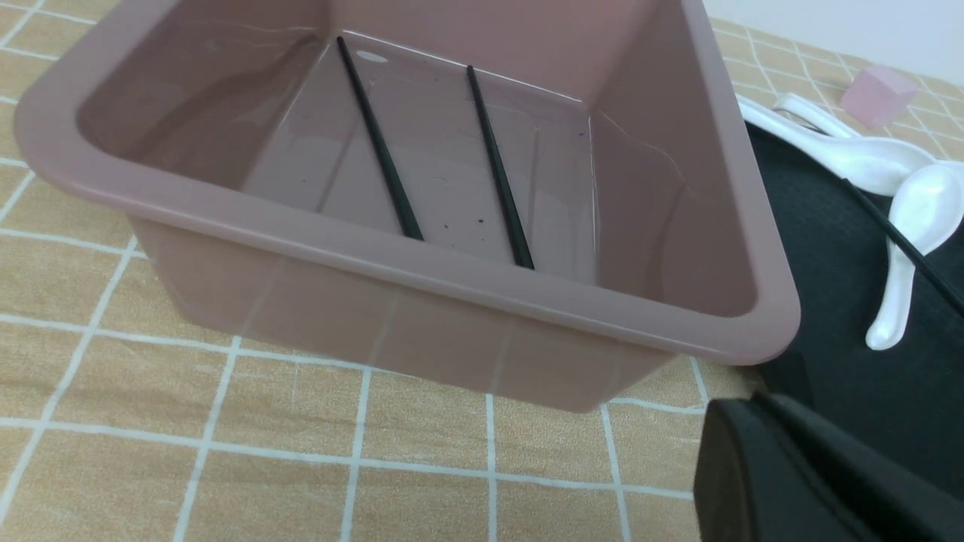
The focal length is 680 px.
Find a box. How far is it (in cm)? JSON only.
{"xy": [422, 270], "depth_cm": 17.5}
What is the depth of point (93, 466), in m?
0.205
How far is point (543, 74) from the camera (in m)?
0.427
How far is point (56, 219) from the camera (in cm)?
26.4
